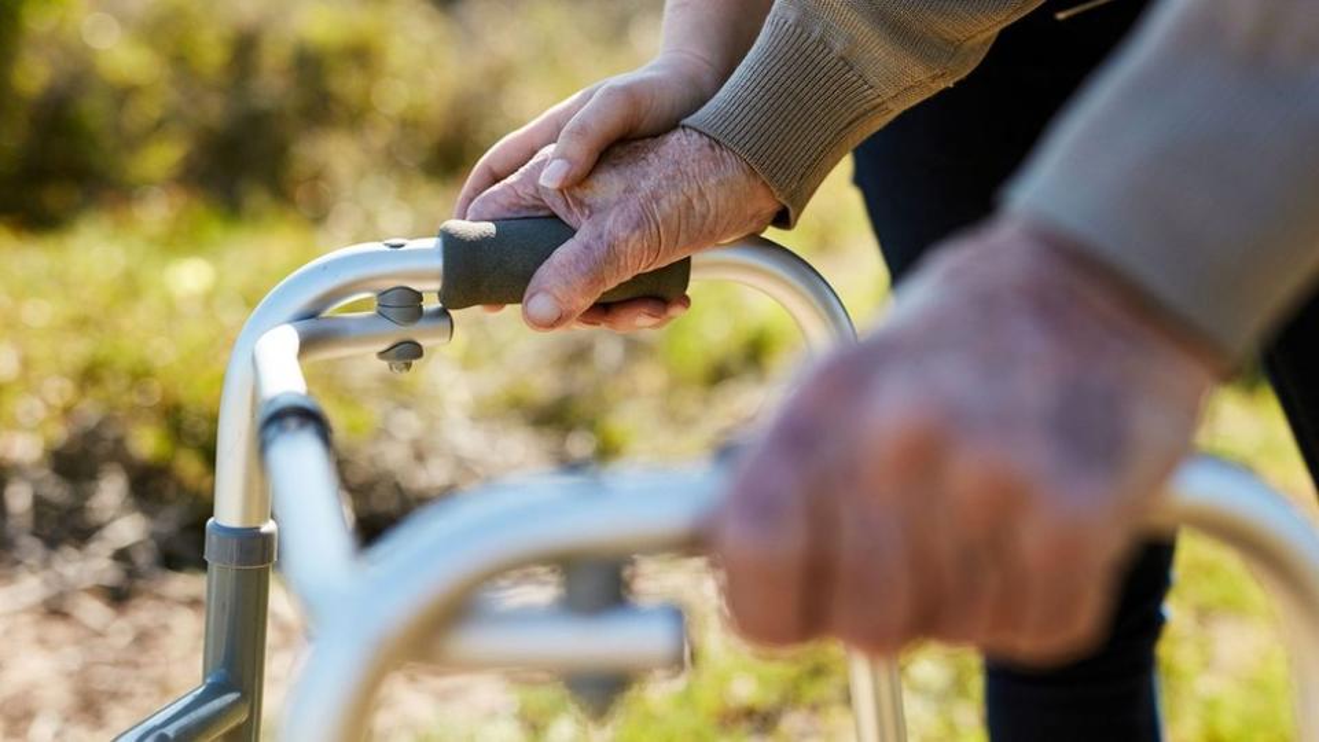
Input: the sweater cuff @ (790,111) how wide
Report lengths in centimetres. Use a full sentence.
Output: Width-wise, the sweater cuff @ (790,111) comes in at 9.6 centimetres.
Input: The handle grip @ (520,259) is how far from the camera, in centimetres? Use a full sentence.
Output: Seen from the camera, the handle grip @ (520,259) lies at a depth of 109.4 centimetres.
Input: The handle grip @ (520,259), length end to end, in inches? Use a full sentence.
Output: The length of the handle grip @ (520,259) is about 4.6 inches.
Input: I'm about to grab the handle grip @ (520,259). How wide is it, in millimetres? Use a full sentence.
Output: The estimated width of the handle grip @ (520,259) is 39 millimetres.
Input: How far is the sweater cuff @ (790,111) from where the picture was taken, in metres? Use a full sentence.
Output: In camera coordinates, the sweater cuff @ (790,111) has a depth of 1.113 metres.
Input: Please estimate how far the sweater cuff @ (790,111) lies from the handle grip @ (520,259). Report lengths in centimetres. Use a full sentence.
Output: The distance from the sweater cuff @ (790,111) to the handle grip @ (520,259) is 14.9 centimetres.
